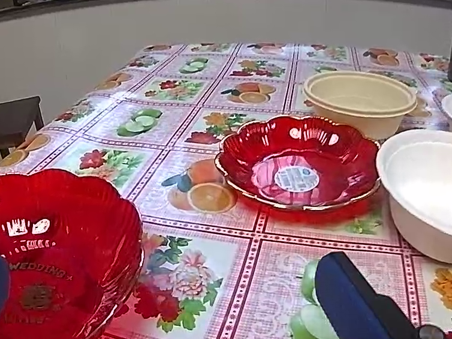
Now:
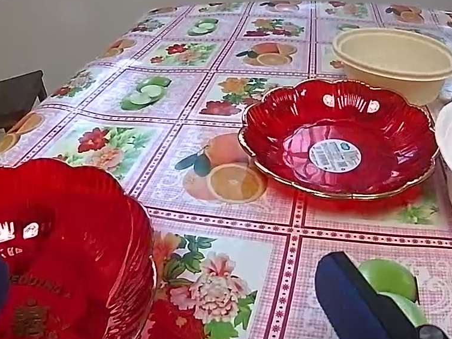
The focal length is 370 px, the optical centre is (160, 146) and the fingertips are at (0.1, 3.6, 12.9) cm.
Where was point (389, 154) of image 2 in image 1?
[343, 178]
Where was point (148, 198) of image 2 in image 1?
[138, 207]
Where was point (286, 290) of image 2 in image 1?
[246, 279]
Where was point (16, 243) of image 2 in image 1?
[29, 237]
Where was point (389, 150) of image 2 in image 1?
[344, 175]
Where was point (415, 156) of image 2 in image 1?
[364, 179]
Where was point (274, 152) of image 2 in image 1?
[244, 173]
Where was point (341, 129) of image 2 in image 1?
[304, 158]
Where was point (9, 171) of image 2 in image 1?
[24, 177]
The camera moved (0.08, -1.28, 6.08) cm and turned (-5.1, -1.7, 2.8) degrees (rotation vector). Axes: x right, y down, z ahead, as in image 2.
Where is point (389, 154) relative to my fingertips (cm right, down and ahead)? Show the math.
Same point in image 1: (343, 178)
Lens distortion: too large to triangulate
Depth ≈ 25.2 cm
Right of the camera ≈ 18.1 cm
Down from the camera ≈ 0.6 cm
From the fingertips = (right, down, depth) − fingertips = (18.1, 0.6, 25.2) − (0.1, 3.6, 12.9) = (18.0, -3.0, 12.3) cm
Between the fingers? no
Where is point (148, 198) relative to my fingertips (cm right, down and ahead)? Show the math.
Same point in image 1: (138, 207)
Lens distortion: small
Corrected for the turn = (138, 207) rotated by (5.1, 1.7, -2.8) degrees = (151, 174)
Disparity in y = 174 − 198 = -24 px
Pixels from centre = 174 − 146 = 28 px
Depth = (focal length × move down − pixels from centre × move ahead) ÷ disparity = (370 × (-1.28) − 28 × 6.08) ÷ (-24) = (-473.6 − 170.24) ÷ (-24) = -643.84 ÷ (-24) = 26.8 cm
Right of the camera = (x − centre x) × depth ÷ focal length = (148 − 160) × 26.8 ÷ 370 = -0.9 cm
Down from the camera = (y − centre y) × depth ÷ focal length = (198 − 146) × 26.8 ÷ 370 = 3.8 cm
From the fingertips = (right, down, depth) − fingertips = (-0.9, 3.8, 26.8) − (0.1, 3.6, 12.9) = (-1.0, 0.2, 13.9) cm
Between the fingers? no
